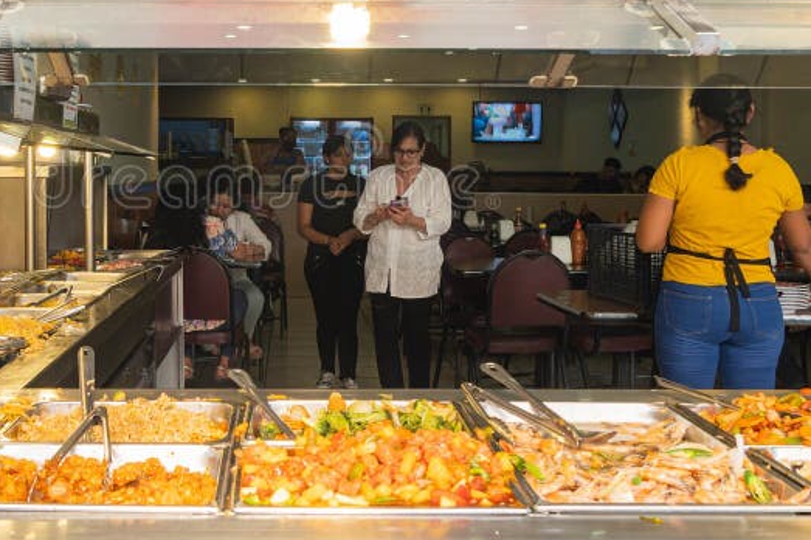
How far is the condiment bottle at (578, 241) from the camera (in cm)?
646.9
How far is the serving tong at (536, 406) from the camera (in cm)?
209.0
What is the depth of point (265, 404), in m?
2.205
